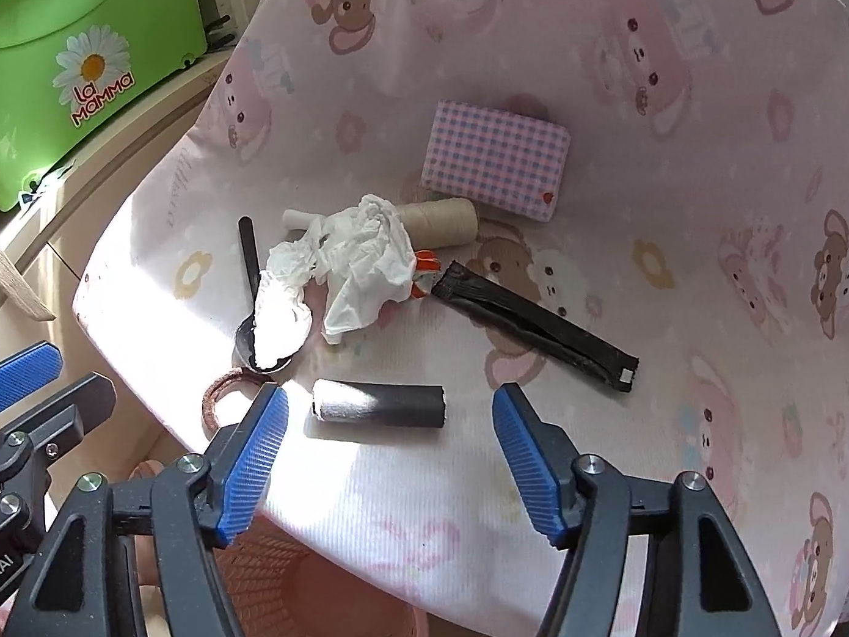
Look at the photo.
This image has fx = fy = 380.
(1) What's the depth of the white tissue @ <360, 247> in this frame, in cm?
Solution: ~14.8 cm
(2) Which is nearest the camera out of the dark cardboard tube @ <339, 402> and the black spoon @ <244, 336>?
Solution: The dark cardboard tube
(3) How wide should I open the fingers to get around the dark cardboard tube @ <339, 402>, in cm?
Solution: ~1.6 cm
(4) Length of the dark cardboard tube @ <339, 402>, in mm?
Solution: ~50 mm
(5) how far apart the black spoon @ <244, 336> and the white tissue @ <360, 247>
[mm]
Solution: ~68 mm
